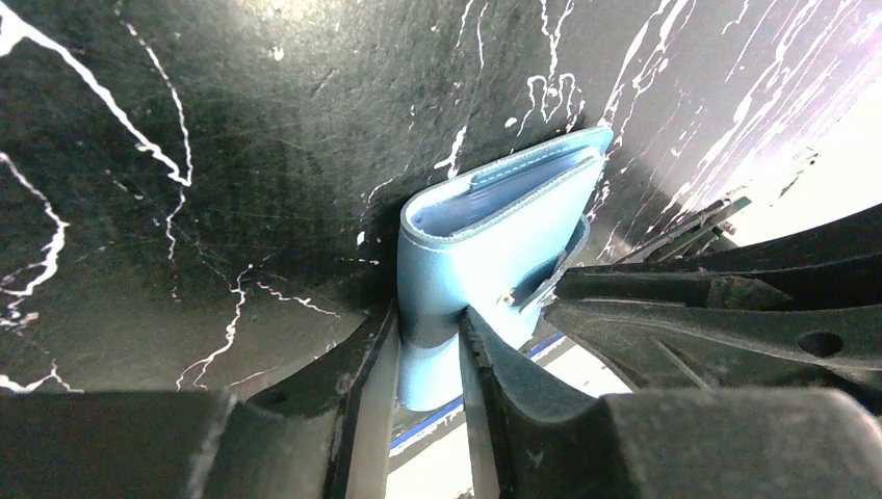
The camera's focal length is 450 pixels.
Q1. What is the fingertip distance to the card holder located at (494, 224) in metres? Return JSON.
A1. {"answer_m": 0.045}

